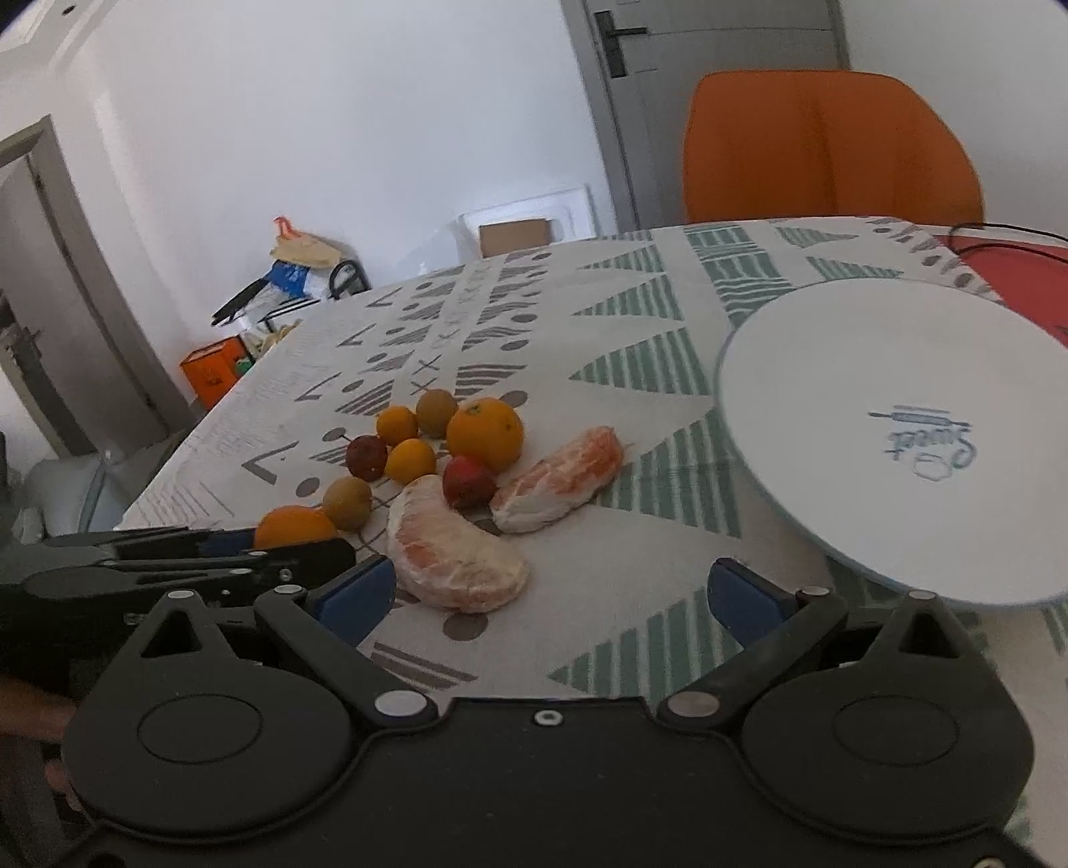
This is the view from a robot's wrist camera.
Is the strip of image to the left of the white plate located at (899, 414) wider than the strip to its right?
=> yes
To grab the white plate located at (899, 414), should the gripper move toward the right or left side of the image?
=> right
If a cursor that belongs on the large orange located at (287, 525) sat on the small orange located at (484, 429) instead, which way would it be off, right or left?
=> right
